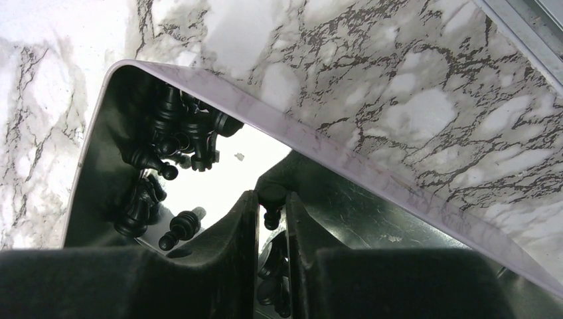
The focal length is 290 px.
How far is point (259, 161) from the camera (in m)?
0.152
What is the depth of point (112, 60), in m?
0.157
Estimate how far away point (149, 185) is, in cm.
16.5
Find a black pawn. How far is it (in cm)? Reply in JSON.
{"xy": [184, 222], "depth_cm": 16.4}
